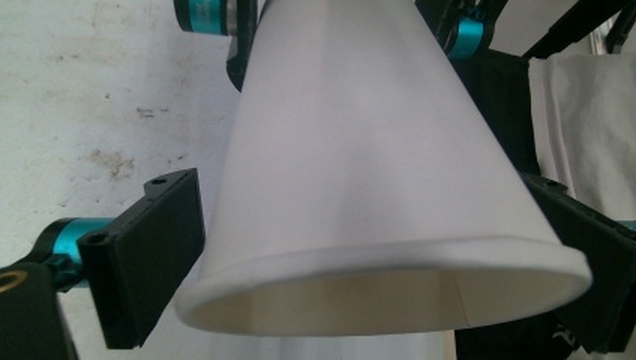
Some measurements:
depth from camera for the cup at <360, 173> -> Depth: 5 cm.
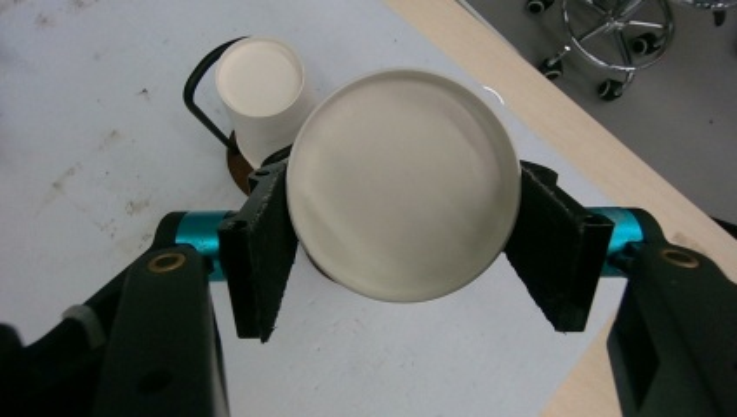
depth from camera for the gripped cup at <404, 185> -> Depth: 10 cm.
